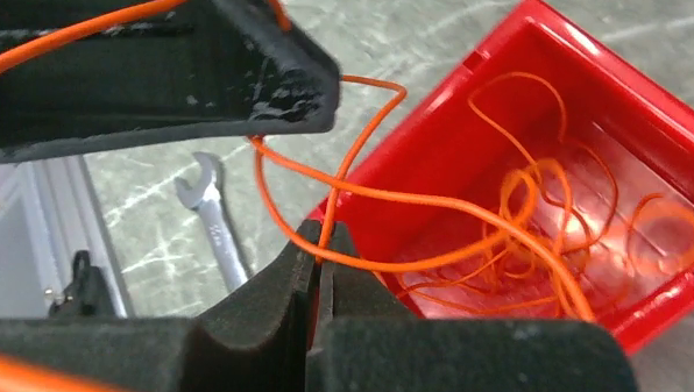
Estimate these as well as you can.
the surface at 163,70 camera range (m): 0.102
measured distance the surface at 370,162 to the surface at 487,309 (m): 0.102
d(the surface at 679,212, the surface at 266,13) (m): 0.208
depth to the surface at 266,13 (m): 0.101
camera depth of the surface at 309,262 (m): 0.108
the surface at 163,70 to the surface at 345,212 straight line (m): 0.137
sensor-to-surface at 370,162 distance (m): 0.220
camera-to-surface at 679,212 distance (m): 0.223
